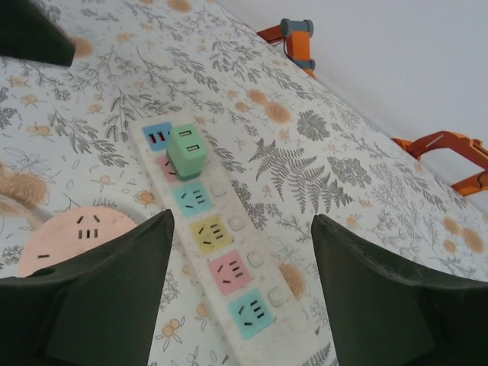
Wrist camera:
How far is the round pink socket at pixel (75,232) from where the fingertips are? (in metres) Roughly 0.190 m.
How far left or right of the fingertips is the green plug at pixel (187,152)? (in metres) Probably 0.054 m to the left.
